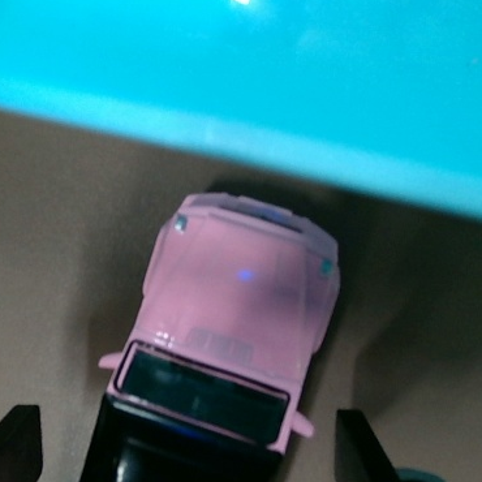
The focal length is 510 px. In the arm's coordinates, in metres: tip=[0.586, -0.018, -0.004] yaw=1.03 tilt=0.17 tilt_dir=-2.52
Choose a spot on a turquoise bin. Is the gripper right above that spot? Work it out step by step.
Turquoise bin: pixel (444, 64)
Where the gripper would land: (192, 418)
Offset right in the image ≈ 0.079 m
Offset up in the image ≈ 0.110 m
Image right, in the arm's axes = (cos(yaw), sin(yaw)) = (cos(1.03), sin(1.03)) = (0.515, 0.857)
Image up, in the arm's axes = (-sin(yaw), cos(yaw)) = (-0.857, 0.515)
Move = offset right × image right + offset up × image up = 0.079 × (0.515, 0.857) + 0.110 × (-0.857, 0.515) = (-0.054, 0.124) m
Target = tip + move = (0.586, -0.018) + (-0.054, 0.124) = (0.532, 0.106) m
Length of the move = √((-0.054)² + 0.124²) = 0.135 m
Lined up (within 0.02 m)? 0.135 ≥ 0.02, so no
